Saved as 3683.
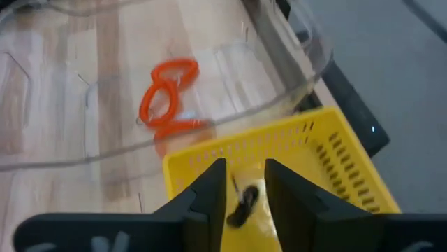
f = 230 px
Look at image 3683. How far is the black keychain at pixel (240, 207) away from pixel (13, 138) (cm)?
approximately 28 centimetres

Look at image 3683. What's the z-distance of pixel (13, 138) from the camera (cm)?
approximately 26 centimetres

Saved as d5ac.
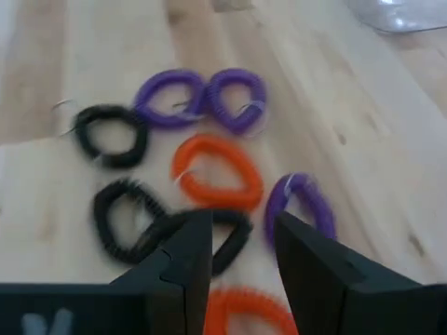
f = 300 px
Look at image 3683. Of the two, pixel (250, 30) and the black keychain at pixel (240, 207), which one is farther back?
pixel (250, 30)

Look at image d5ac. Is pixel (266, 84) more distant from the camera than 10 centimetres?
yes

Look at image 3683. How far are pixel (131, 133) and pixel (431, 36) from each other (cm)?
approximately 158 centimetres

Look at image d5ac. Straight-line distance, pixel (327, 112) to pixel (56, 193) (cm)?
approximately 18 centimetres

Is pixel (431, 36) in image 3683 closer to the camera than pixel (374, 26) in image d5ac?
no

